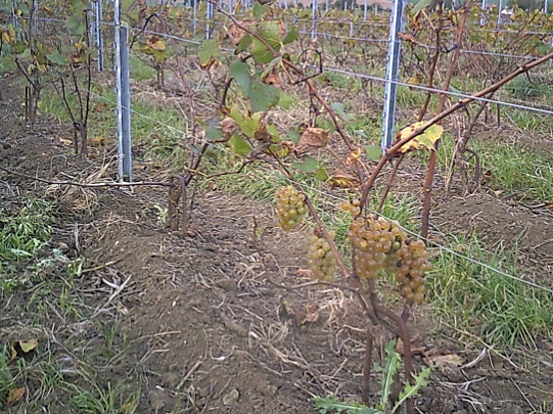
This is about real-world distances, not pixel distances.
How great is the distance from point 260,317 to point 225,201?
1.25m

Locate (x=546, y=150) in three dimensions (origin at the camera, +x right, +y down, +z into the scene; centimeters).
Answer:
(174, -36, 450)

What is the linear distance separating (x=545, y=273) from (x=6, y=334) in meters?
2.02

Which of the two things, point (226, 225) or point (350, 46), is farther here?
point (350, 46)

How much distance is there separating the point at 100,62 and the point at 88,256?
5.56 metres

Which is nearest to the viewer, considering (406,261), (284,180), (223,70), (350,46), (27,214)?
(406,261)

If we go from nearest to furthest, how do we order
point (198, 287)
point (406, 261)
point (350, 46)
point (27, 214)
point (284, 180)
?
point (406, 261) → point (198, 287) → point (27, 214) → point (284, 180) → point (350, 46)

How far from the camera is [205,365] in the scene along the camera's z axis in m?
2.05

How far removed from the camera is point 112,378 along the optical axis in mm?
2054

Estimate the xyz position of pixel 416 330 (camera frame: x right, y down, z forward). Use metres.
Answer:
(0.47, 0.41, 2.33)

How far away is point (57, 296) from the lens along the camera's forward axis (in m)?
2.48

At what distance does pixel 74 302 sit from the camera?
244cm

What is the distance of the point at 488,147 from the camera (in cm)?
437

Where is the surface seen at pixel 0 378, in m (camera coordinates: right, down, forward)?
(-0.79, 0.49, 2.01)

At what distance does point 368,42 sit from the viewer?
26.8ft

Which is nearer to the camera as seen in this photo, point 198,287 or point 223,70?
point 198,287

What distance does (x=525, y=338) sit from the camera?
2373mm

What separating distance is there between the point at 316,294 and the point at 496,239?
971 mm

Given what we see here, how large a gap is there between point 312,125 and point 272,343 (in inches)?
52.0

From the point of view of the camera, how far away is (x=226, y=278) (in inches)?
101

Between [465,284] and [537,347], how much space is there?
348 millimetres

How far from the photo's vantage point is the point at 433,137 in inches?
62.0

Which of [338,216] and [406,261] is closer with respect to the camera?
[406,261]
